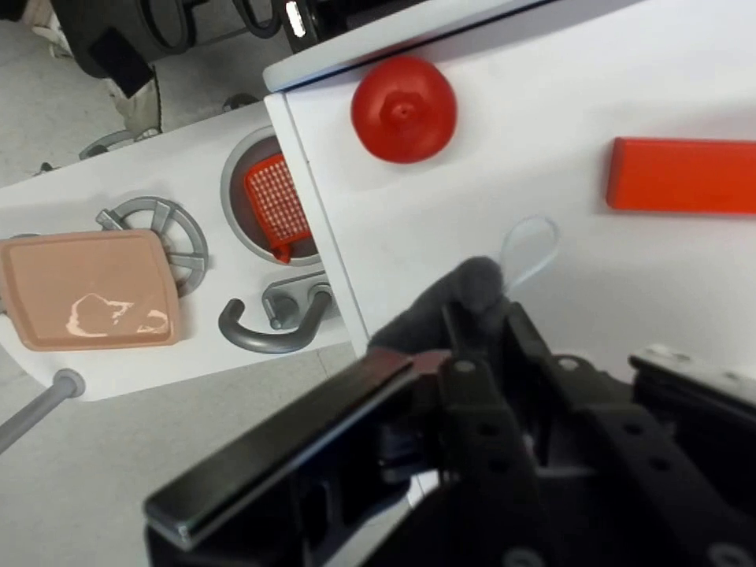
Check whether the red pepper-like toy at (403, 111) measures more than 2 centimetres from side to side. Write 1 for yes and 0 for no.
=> 1
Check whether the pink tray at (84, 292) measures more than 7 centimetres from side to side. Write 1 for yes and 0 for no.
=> 1
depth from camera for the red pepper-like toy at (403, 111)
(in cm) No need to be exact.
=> About 21 centimetres.
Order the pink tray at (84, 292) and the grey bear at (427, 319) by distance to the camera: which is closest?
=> The grey bear.
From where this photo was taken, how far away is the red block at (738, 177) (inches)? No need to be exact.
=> About 9 inches.
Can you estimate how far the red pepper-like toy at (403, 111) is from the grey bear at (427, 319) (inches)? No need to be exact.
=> About 3 inches.
